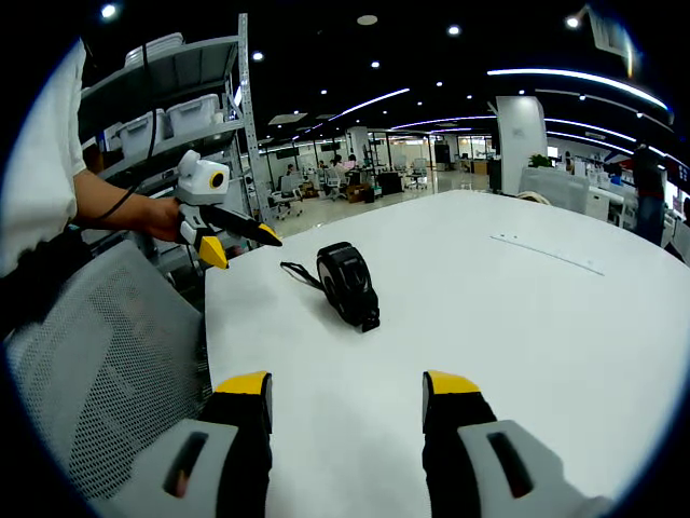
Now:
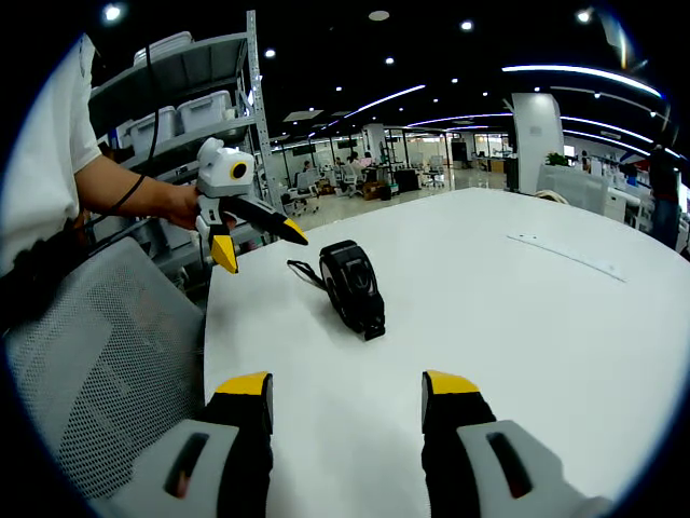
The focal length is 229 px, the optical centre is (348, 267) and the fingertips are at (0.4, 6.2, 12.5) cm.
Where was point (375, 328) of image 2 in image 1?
[372, 321]
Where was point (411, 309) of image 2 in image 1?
[403, 306]
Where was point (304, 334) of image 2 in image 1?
[302, 331]
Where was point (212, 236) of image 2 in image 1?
[201, 239]
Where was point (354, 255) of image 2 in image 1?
[350, 255]
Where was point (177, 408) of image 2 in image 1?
[181, 408]
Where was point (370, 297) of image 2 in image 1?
[365, 293]
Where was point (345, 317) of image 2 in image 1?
[343, 312]
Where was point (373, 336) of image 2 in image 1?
[369, 328]
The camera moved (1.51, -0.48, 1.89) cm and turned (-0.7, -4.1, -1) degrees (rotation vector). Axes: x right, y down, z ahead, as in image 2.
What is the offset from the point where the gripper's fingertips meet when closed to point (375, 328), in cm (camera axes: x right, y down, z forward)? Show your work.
Same point in image 1: (372, 321)
Lens distortion: too large to triangulate
Depth by eye: about 23.2 cm
Right of the camera: about 2.9 cm
Down from the camera: about 6.4 cm
From the fingertips = (right, down, depth) - fingertips = (2.9, 6.4, 23.2) - (0.4, 6.2, 12.5) = (2.5, 0.2, 10.7) cm
Would the fingertips close on that exact spot? no
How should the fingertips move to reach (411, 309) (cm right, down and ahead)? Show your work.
Same point in image 1: (403, 306)
Lens distortion: small
With the camera's turn undone = (403, 306) rotated by (0.7, 4.1, 1) degrees = (420, 305)
Parallax in x = 420 - 411 = 9 px, too small to triangulate
Depth by eye: about 26.5 cm
Right of the camera: about 7.6 cm
Down from the camera: about 5.0 cm
From the fingertips = (right, down, depth) - fingertips = (7.6, 5.0, 26.5) - (0.4, 6.2, 12.5) = (7.2, -1.2, 14.0) cm
Would the fingertips close on that exact spot? no
